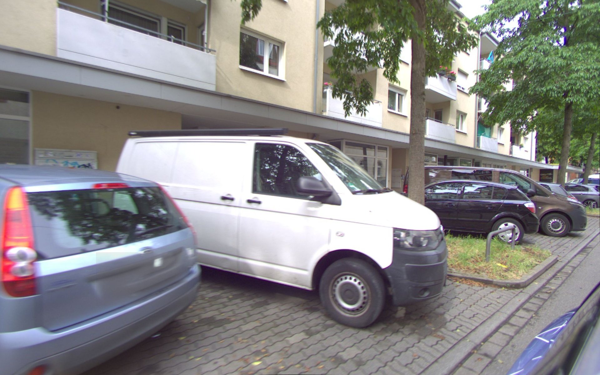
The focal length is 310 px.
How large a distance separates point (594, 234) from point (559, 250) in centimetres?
380

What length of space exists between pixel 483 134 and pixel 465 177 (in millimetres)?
18338

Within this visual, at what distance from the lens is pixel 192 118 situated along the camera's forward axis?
9758 mm

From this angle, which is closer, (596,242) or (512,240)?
(512,240)

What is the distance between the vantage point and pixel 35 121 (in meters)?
6.89

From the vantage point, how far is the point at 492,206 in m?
7.34

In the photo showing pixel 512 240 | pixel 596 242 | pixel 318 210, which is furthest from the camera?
pixel 596 242

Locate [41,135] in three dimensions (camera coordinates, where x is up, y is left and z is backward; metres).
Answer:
(1.05, 5.73, -6.99)

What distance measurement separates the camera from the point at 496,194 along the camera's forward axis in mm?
7926

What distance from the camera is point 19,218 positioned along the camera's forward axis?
1749 millimetres

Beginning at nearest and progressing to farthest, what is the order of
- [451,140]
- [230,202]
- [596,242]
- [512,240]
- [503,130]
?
[230,202] < [512,240] < [596,242] < [451,140] < [503,130]

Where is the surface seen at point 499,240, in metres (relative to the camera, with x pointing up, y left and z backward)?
(-1.32, -4.88, -7.45)

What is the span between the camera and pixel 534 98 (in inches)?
615

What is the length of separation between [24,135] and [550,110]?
24.7 meters

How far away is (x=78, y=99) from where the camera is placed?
24.3 feet

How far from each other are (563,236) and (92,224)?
429 inches

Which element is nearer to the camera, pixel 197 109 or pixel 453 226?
pixel 453 226

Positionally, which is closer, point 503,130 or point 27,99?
point 27,99

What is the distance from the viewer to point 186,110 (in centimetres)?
873

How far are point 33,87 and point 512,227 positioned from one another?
10178 mm

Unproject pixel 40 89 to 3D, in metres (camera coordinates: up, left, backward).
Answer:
(1.99, 5.58, -6.77)

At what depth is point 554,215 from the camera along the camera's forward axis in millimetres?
8709

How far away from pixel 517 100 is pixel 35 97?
18.0 metres
